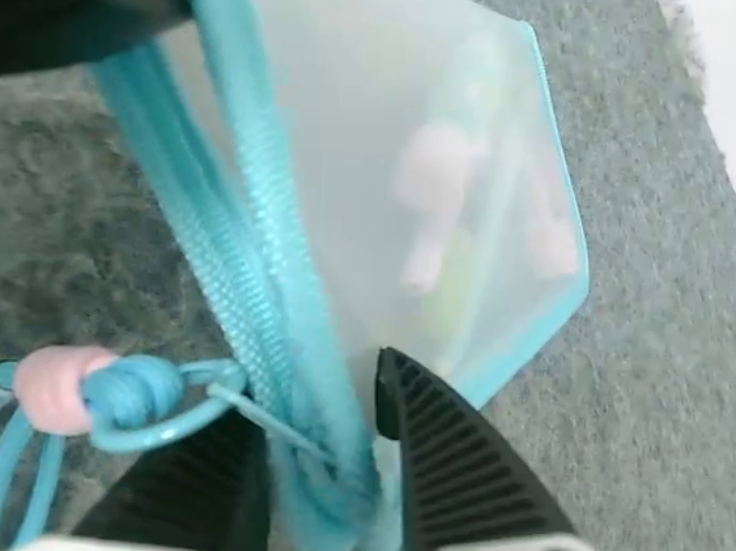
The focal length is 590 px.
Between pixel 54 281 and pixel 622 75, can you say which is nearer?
pixel 54 281

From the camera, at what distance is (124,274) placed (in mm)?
173

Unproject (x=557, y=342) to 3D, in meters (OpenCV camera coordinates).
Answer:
(0.085, 0.030, 0.262)

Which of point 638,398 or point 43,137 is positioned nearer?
point 43,137

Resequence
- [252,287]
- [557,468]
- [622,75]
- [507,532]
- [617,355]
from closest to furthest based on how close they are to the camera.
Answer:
[507,532] < [252,287] < [557,468] < [617,355] < [622,75]

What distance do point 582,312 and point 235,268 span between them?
0.694ft

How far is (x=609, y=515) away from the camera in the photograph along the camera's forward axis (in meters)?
0.259

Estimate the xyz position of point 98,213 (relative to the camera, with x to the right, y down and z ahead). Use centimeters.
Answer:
(-7.8, -1.8, 17.3)

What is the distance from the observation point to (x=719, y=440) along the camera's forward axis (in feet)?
1.026

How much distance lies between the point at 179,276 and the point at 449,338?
93 millimetres

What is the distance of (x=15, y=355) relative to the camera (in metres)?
0.156

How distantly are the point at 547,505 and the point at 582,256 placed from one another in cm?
21.5

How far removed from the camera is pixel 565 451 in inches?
9.93

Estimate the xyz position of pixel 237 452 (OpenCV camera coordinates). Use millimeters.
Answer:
(-22, 30, 100)

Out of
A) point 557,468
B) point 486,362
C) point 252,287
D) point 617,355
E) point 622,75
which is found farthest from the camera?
point 622,75

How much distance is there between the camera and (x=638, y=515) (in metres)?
0.268

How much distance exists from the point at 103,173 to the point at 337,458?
114 millimetres

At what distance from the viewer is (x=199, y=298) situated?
0.183m

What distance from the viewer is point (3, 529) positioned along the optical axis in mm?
149

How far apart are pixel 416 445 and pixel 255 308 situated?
37 millimetres

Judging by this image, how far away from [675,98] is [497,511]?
0.338m

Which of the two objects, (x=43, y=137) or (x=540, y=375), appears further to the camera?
(x=540, y=375)

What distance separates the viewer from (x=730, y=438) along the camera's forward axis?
318 millimetres
